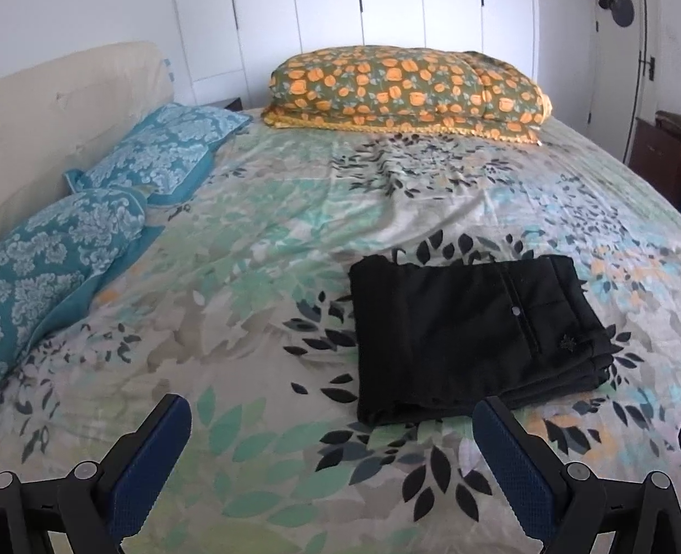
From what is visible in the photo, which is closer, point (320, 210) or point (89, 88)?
point (320, 210)

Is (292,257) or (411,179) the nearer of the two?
(292,257)

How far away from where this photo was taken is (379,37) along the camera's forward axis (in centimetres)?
176.6

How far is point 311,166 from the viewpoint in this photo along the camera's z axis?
2.876 feet

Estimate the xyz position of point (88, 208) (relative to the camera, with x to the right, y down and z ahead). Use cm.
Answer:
(-56.1, -16.5, 60.3)

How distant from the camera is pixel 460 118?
3.180ft

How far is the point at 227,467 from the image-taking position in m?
0.287

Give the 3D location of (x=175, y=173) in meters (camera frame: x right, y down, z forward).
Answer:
(-0.449, -0.292, 0.829)

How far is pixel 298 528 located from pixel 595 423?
330 millimetres

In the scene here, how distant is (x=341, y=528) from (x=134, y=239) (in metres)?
0.668

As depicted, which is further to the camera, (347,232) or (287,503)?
(347,232)

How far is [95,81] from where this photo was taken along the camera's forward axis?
2.620 ft

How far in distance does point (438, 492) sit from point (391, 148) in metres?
0.875

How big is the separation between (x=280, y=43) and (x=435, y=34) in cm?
98.8

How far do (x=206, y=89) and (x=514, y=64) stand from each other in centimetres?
211.7

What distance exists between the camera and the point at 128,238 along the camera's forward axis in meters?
0.620

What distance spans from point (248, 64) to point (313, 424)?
2.266m

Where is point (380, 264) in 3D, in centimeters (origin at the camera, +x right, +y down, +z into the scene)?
(5.5, -1.7, 47.0)

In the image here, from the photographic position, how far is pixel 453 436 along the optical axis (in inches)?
11.71

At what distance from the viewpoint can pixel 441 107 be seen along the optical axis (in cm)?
94.0

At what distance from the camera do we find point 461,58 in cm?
97.6

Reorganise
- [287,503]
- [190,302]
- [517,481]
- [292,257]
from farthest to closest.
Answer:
1. [292,257]
2. [190,302]
3. [287,503]
4. [517,481]

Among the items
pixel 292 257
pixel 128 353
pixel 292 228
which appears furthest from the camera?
pixel 292 228
